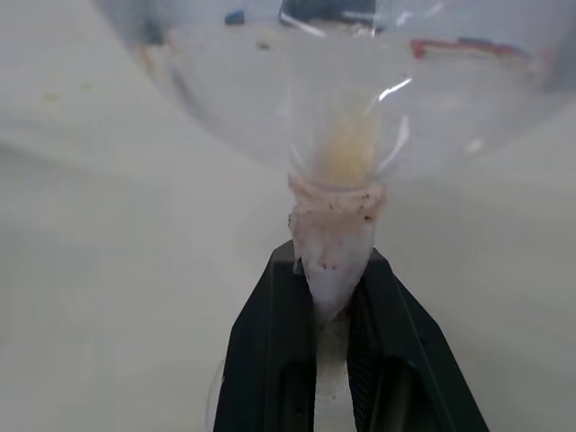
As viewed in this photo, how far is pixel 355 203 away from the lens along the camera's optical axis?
0.061 m

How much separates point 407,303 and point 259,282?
0.094 feet

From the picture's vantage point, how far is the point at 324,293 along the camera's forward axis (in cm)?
6.8

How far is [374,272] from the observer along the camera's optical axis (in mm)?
71

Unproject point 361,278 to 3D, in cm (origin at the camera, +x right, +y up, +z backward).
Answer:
(1.5, -1.2, -7.1)

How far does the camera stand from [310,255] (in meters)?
0.066

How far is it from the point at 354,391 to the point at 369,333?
0.018 metres

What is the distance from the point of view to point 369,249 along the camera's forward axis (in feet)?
0.219

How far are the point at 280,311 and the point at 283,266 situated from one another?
0.011m

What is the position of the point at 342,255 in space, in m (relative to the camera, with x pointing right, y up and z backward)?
(0.011, -0.007, -0.064)

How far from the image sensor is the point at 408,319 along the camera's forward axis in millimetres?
64

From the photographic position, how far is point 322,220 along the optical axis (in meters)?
0.062

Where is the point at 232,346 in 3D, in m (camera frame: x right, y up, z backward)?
(-0.009, -0.022, -0.061)

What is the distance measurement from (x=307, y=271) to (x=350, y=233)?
0.012 metres

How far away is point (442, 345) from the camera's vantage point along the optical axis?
0.205 ft

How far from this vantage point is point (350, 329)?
0.240 ft

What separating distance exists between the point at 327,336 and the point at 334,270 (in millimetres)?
16
